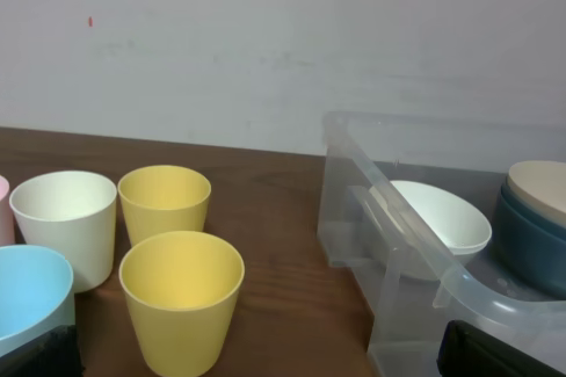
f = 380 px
Quick one: lateral offset from the jaws to the yellow cup at x=182, y=268 (cm)? Leave out the unit. Count right as positive.
-5.1
For alignment with the pale white cup at x=63, y=202, is a rightward move of the end effector required?
No.
What's the lateral misalignment of the container at x=452, y=154 relative to the jaws (cm)? Leave out the unit. Positive means right.
21.4
